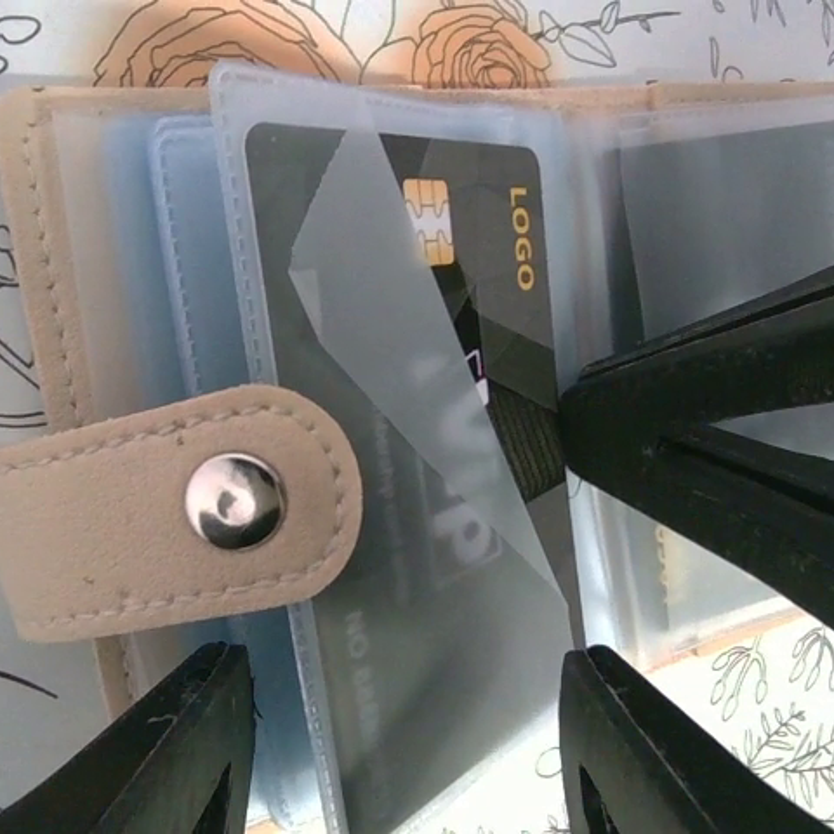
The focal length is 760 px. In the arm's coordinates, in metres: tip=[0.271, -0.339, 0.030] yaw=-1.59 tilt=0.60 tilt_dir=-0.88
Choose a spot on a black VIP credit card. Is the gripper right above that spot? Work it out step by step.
Black VIP credit card: pixel (440, 617)
Going straight down, the gripper lands at: (402, 680)
Error right in the picture ~ 0.007 m
Error up in the picture ~ 0.006 m
Picture right, in the arm's axes = (cos(yaw), sin(yaw)) = (cos(-1.59), sin(-1.59)) = (-0.019, -1.000)
Picture up, in the arm's axes = (-sin(yaw), cos(yaw)) = (1.000, -0.019)
Move = error right * picture right + error up * picture up = 0.007 * (-0.019, -1.000) + 0.006 * (1.000, -0.019) = (0.006, -0.007) m
Goal = tip + move = (0.271, -0.339) + (0.006, -0.007) = (0.277, -0.346) m
Distance to move = sqrt(0.006**2 + (-0.007)**2) = 0.009 m
Lined up (within 0.02 m)? 0.009 < 0.02, so yes
